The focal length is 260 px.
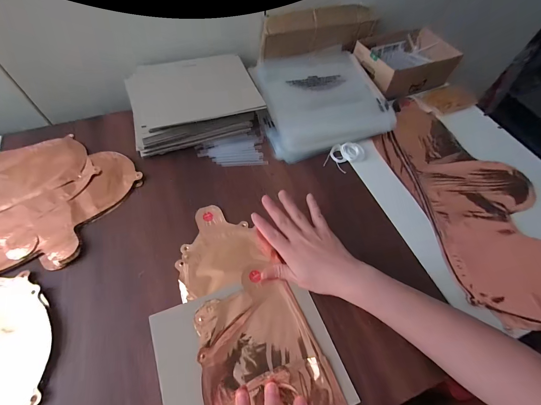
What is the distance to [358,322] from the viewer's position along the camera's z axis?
320 mm

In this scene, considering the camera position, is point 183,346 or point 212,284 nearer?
point 183,346

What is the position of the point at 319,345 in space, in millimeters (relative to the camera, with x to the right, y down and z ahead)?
(57, 168, 308)

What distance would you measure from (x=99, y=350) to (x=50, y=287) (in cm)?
10.6

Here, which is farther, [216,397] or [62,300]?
[62,300]

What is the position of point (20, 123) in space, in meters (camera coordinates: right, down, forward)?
(-0.657, -0.209, 0.659)

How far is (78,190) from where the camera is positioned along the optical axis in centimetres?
39.4

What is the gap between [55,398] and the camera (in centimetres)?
26.9

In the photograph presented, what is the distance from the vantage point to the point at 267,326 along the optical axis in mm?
316

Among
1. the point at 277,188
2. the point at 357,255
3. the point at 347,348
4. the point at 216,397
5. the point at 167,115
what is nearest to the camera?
the point at 216,397

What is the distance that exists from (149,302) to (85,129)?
355mm

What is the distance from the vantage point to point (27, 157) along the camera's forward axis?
1.409 ft

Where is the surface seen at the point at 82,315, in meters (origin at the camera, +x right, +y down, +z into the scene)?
(-0.223, 0.134, 0.304)

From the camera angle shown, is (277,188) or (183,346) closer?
(183,346)

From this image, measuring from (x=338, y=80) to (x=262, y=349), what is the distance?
0.483 meters

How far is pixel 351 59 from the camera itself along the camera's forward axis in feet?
1.774

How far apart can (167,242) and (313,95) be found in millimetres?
368

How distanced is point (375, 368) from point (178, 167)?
382 mm

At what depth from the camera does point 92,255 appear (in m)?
0.343

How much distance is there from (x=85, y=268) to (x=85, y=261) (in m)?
0.010

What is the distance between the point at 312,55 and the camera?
0.535 metres

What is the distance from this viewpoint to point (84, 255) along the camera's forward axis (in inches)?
13.52

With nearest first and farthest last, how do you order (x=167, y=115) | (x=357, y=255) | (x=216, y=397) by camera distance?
(x=216, y=397) < (x=357, y=255) < (x=167, y=115)
